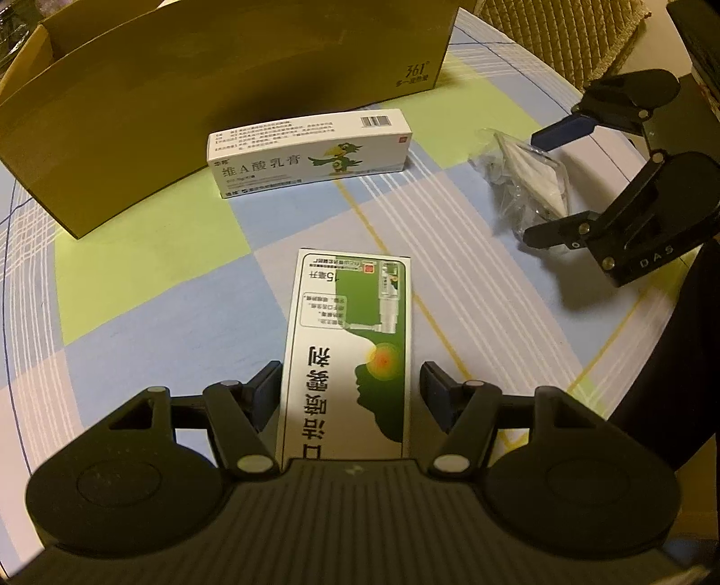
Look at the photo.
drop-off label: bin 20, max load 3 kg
Estimate the distance between the camera and the spot at pixel (x=271, y=88). Reply in plain English.
Answer:
About 20.2 centimetres from the camera.
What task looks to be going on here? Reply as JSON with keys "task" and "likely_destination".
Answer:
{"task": "picking up small packaged items from the table", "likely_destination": "probably the open cardboard box"}
depth of the open cardboard box near (x=216, y=85)
Reply in plain English.
Answer:
The camera is 17.4 centimetres from the open cardboard box near (x=216, y=85).
Which of the two, the woven chair near (x=558, y=35) or the long white ointment box near (x=311, y=150), is further from the camera? Reply in plain English.
Answer:
The woven chair sits farther back.
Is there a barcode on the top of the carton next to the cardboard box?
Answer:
Yes, there's a barcode on its top face.
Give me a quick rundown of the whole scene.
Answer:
A checked tablecloth in blue, green and white holds two printed cartons and a big brown cardboard box. A black gripper at the bottom has its jaws either side of one carton, and another black gripper at the right is by a clear plastic packet. Something woven shows at the top right.
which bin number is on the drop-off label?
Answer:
Bin 20
